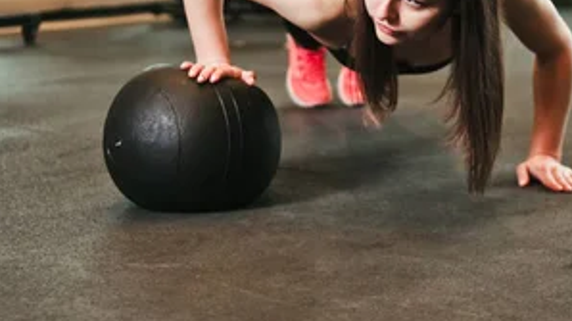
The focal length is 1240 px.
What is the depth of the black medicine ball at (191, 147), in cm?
190.1
